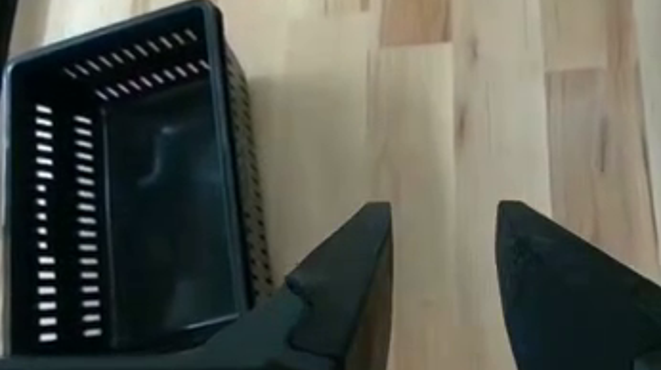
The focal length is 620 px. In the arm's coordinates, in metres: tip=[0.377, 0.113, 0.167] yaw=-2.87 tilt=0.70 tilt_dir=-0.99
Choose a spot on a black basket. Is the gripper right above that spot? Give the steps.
Black basket: pixel (125, 197)
Where the gripper would land: (520, 288)
Gap right in the picture ≈ -0.196 m
Gap up in the picture ≈ 0.048 m
Picture right, in the arm's axes = (cos(yaw), sin(yaw)) = (cos(-2.87), sin(-2.87)) = (-0.963, -0.268)
Picture up, in the arm's axes = (-sin(yaw), cos(yaw)) = (0.268, -0.963)
Move = gap right × picture right + gap up × picture up = -0.196 × (-0.963, -0.268) + 0.048 × (0.268, -0.963) = (0.202, 0.006) m
New position = tip + move = (0.377, 0.113) + (0.202, 0.006) = (0.579, 0.119) m
Length of the move = √(0.202² + 0.006²) = 0.202 m
Lined up (within 0.02 m)? 0.202 ≥ 0.02, so no
